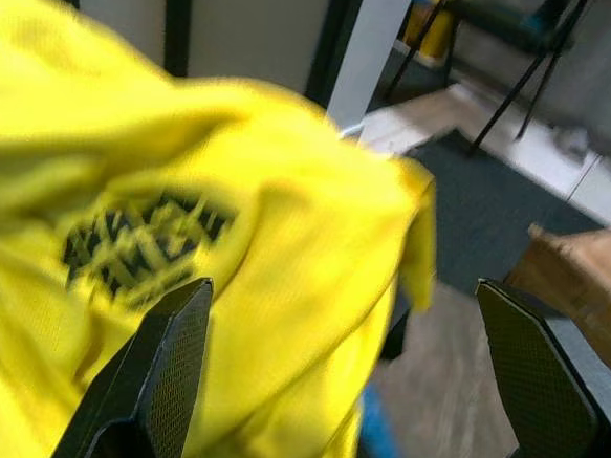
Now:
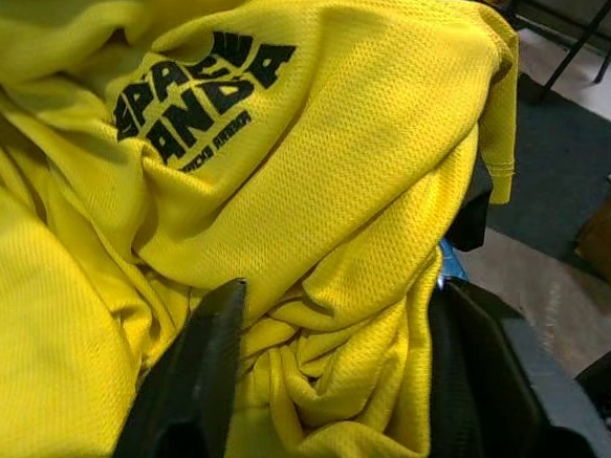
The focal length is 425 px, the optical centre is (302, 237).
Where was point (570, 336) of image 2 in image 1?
hidden
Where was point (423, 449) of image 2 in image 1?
out of view
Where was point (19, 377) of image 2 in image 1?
out of view
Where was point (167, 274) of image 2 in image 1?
hidden
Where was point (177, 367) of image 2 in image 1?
on the gripper
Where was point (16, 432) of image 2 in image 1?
out of view
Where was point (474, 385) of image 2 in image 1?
out of view
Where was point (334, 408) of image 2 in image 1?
out of view
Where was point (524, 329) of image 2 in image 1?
on the gripper
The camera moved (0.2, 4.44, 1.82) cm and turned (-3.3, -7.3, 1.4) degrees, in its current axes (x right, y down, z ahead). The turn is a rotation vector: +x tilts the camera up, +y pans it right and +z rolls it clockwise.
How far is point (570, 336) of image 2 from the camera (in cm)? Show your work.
In image 1: hidden, so can't triangulate
Depth: about 76.9 cm
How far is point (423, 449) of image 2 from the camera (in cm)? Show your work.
In image 1: out of view, so can't triangulate
Depth: about 8.4 cm
